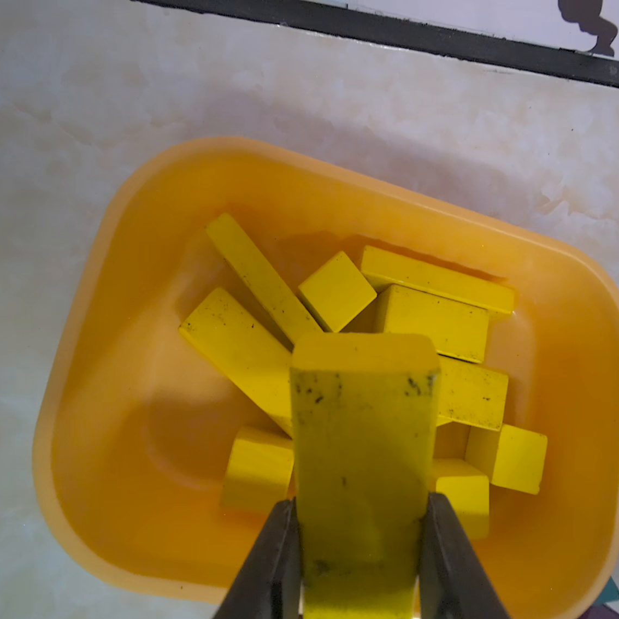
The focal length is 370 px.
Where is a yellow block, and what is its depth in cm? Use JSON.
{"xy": [365, 381], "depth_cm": 6.7}
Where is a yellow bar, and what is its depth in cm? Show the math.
Position in the image: (387, 269)
Edges: (361, 265), (512, 309)
Size in pixels = sqrt((512 - 361)**2 + (309 - 265)**2) = 157 px
Actual size ~ 9.0 cm
Distance from the camera = focal length * actual size / size in pixels = 370 * 9.0 / 157 = 21.2 cm
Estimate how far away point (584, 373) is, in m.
0.203
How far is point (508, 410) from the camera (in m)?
0.232
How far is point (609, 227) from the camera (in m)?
0.269
